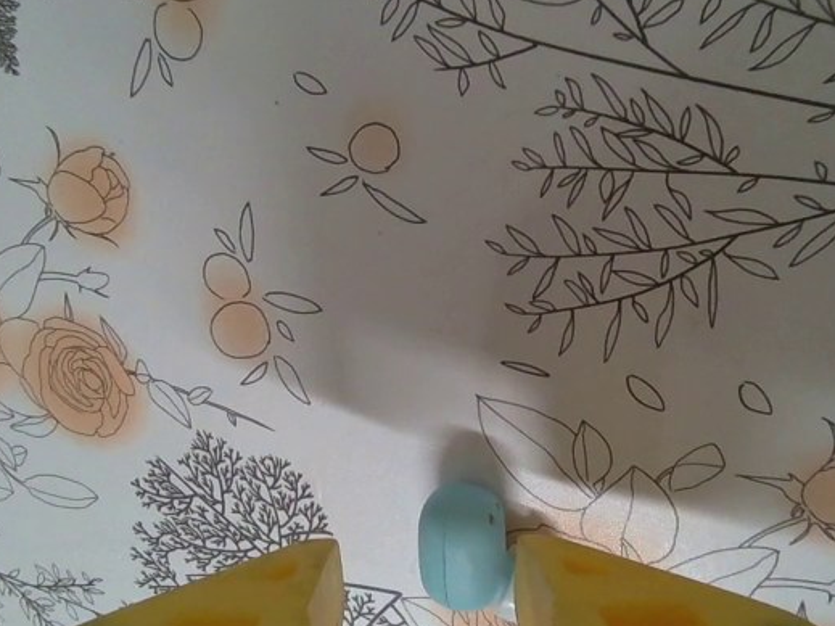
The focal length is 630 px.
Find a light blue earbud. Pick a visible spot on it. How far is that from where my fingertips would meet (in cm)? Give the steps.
Where the fingertips would meet: at (429, 565), depth ≈ 9.3 cm
Light blue earbud: at (465, 559), depth ≈ 10.2 cm
Ahead = object depth - fingertip depth = 10.2 - 9.3 = 0.9 cm
Right of the fingertips ≈ 0.6 cm
Down from the fingertips ≈ 0.2 cm
Distance = sqrt(ahead^2 + right^2 + down^2) = sqrt(0.9^2 + 0.6^2 + 0.2^2) = 1.1 cm
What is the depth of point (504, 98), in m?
0.092
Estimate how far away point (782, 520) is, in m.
0.097
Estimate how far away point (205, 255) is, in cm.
11.4
